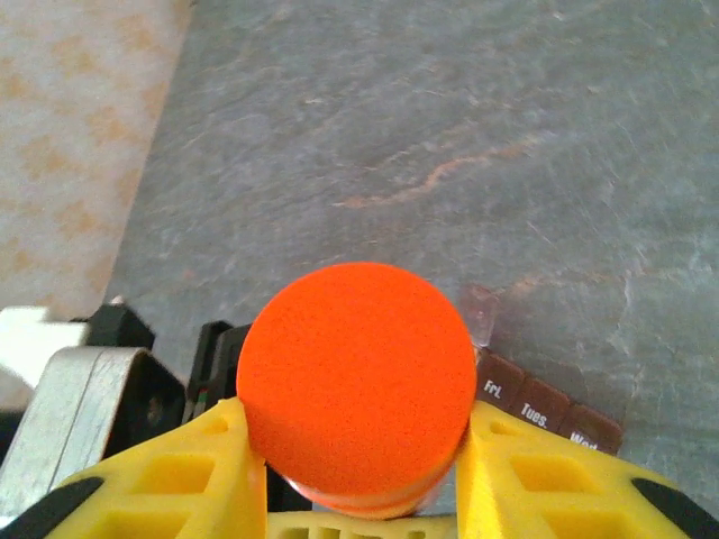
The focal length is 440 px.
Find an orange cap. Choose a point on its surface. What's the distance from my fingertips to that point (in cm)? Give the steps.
Where the fingertips would meet: pixel (365, 430), depth ≈ 9.3 cm
Orange cap: pixel (356, 376), depth ≈ 8.6 cm
Ahead = object depth - fingertip depth = 8.6 - 9.3 = -0.7 cm
Right of the fingertips ≈ -0.2 cm
Down from the fingertips ≈ -1.4 cm
Total distance = √(ahead² + right² + down²) = √((-0.7)² + (-0.2)² + (-1.4)²) = 1.6 cm
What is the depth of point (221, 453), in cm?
7.1
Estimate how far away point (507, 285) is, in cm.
30.4
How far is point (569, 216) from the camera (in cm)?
29.0
